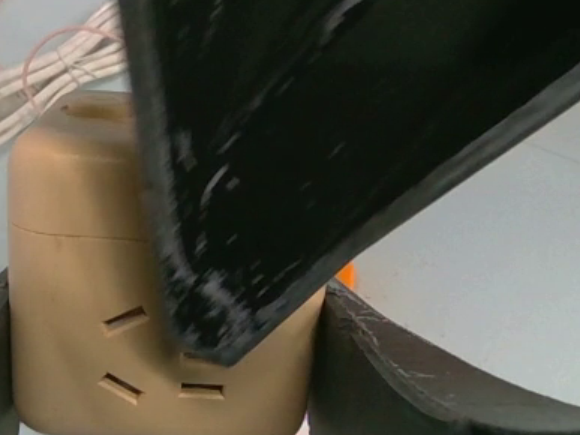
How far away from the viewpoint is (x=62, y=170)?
0.323 feet

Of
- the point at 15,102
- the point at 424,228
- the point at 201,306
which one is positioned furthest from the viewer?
the point at 15,102

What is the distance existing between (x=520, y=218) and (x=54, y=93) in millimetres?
330

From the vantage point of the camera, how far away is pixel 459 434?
0.214 ft

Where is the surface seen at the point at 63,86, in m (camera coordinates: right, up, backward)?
(-0.170, 0.099, -0.462)

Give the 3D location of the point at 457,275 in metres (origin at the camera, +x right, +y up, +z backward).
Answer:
(0.098, -0.034, -0.412)

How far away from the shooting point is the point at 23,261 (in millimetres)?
103

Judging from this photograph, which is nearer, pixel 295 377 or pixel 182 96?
pixel 182 96

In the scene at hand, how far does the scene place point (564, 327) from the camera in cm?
39.8

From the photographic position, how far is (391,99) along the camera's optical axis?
7.8 cm

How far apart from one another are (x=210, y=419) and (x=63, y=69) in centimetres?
40.3

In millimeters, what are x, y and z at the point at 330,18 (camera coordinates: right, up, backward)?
(4, 22, -73)

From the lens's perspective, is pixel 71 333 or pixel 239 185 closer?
pixel 239 185

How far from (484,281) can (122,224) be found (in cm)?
34.0

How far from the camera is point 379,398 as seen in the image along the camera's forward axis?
90 millimetres

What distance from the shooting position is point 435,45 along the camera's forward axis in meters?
0.075

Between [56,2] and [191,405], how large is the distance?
1.578 feet

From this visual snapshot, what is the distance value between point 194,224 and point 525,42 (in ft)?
0.144

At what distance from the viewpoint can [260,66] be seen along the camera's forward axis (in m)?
0.075

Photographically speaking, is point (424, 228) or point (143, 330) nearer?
point (143, 330)

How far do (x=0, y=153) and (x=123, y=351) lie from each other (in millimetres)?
423

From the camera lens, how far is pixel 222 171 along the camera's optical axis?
0.081 meters

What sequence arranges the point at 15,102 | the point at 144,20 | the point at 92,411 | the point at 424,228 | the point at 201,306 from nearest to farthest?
the point at 144,20, the point at 201,306, the point at 92,411, the point at 424,228, the point at 15,102
